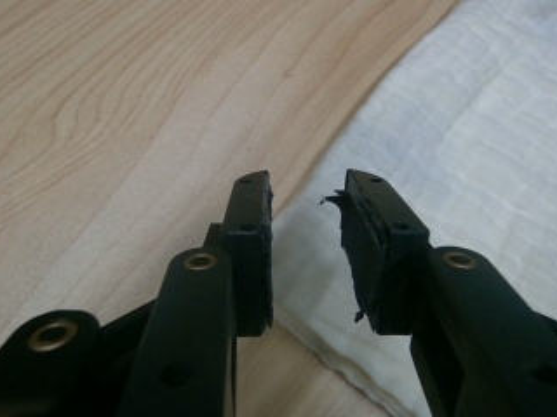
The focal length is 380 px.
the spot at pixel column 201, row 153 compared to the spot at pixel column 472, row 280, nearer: The spot at pixel column 472, row 280.
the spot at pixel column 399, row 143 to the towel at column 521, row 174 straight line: 0.051 m.
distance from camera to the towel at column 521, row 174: 0.152 m.
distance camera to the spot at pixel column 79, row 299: 0.121 m.
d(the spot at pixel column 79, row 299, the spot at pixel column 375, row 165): 0.115 m.
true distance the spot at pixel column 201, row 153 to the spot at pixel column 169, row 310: 0.090 m.
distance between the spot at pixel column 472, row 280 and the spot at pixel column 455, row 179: 0.091 m.
